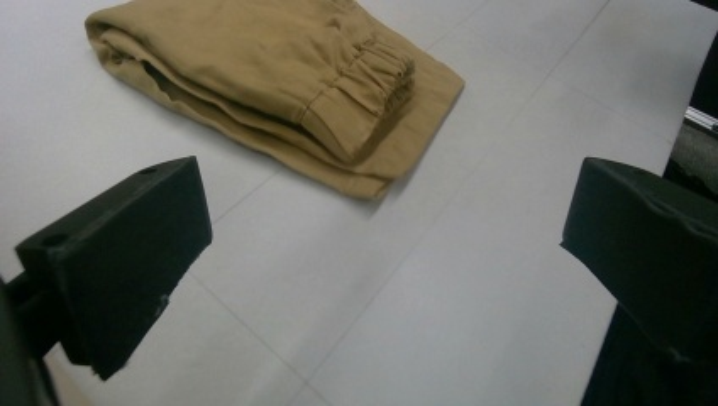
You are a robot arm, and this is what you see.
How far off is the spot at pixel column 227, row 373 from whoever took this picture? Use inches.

Approximately 6in

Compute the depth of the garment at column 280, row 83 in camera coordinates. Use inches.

Approximately 9in

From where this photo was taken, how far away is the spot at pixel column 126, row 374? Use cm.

Approximately 16cm

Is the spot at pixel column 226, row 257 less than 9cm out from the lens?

No

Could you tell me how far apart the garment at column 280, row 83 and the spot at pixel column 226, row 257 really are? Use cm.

Approximately 11cm

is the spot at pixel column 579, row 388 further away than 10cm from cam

Yes

